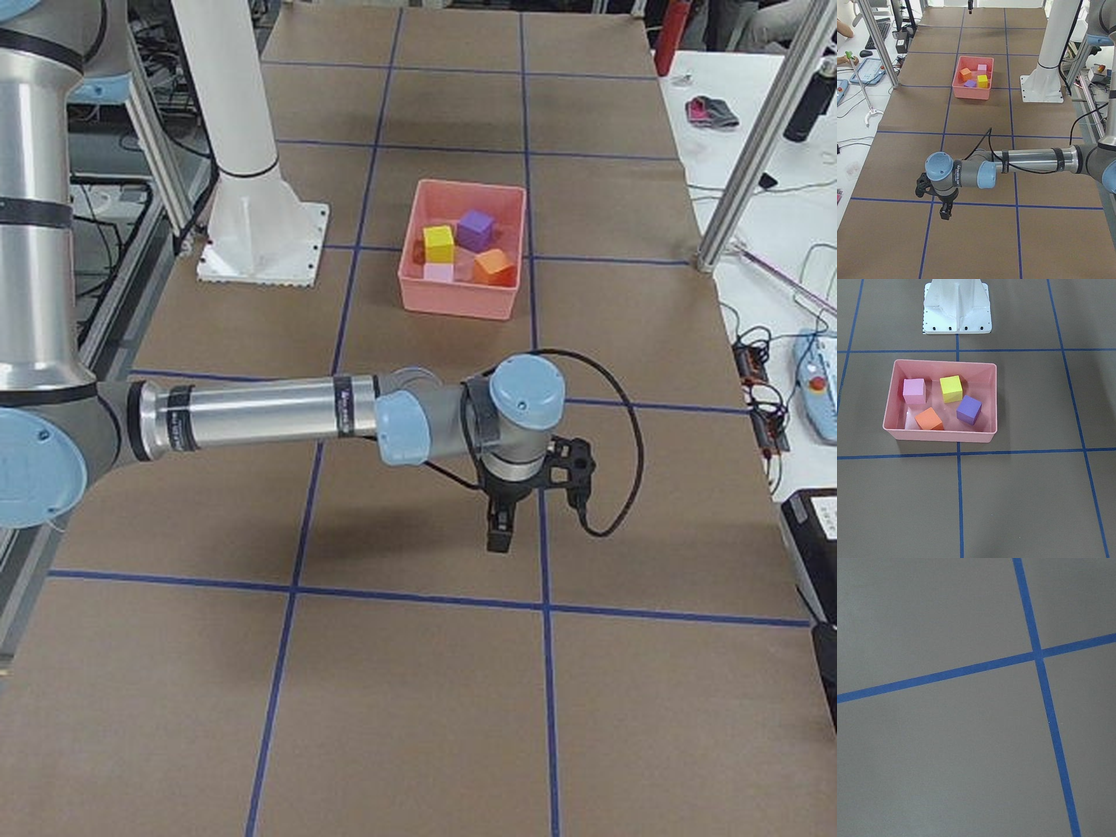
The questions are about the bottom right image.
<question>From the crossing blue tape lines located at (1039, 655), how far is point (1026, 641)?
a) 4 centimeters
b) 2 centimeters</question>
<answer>b)</answer>
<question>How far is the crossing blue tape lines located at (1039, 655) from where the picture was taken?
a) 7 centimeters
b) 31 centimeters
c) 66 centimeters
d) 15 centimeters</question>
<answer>b)</answer>
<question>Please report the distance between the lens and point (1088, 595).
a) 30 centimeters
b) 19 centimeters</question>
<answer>a)</answer>
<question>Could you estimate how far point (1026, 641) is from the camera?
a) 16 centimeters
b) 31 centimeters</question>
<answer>b)</answer>
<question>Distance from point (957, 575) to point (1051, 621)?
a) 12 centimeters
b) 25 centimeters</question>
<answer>a)</answer>
